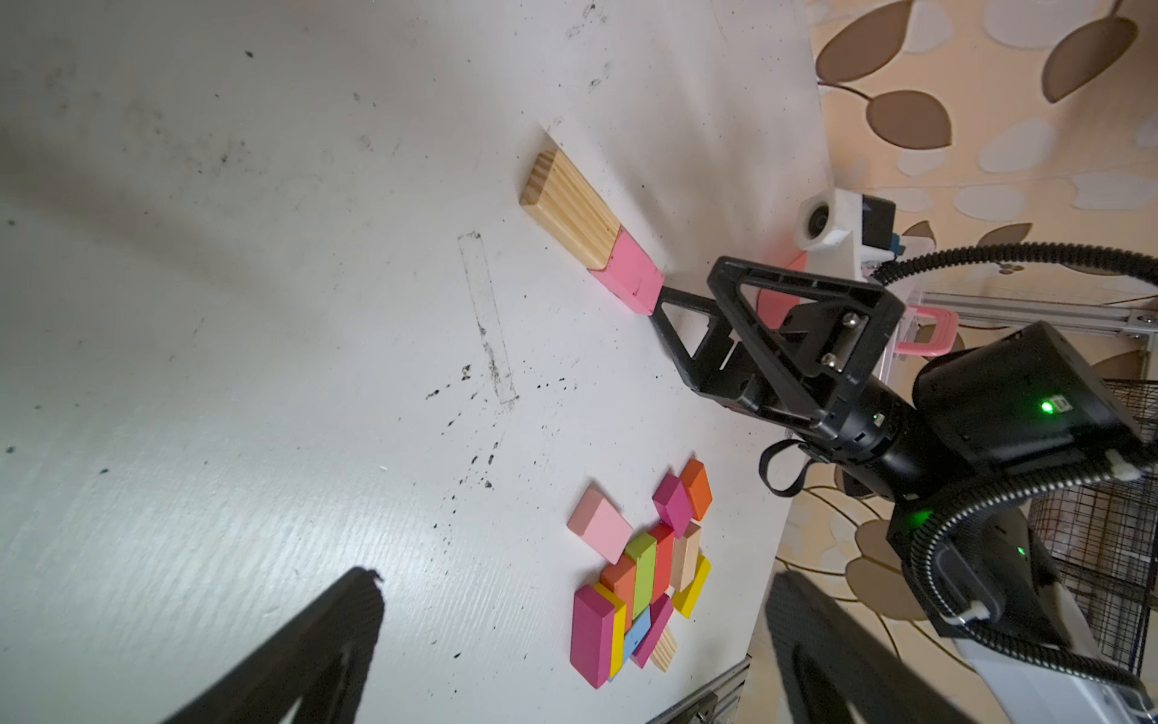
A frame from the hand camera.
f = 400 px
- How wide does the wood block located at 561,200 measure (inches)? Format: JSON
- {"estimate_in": 1.3}
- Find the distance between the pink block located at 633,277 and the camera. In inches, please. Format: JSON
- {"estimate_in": 10.1}
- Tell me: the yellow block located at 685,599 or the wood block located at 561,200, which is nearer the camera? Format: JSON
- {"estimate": "wood block"}
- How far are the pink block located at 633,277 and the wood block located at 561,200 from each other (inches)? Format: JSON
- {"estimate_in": 2.9}
